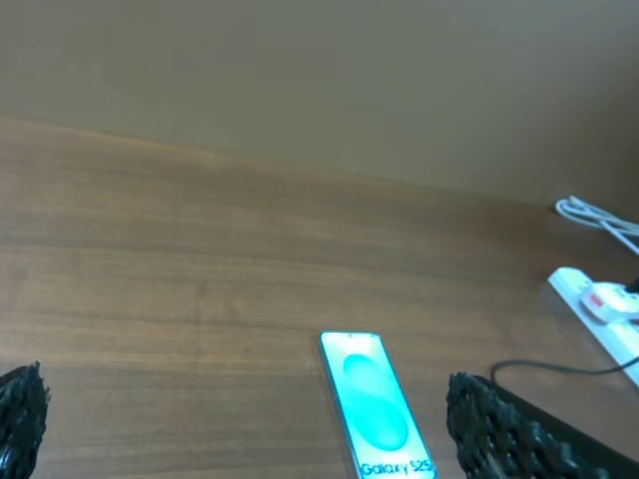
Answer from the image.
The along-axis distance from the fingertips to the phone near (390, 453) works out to 171 mm.
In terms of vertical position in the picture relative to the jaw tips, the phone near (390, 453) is further down.
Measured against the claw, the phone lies right.
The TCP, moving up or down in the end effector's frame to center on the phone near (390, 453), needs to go 242 mm down.
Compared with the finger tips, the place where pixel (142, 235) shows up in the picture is higher.
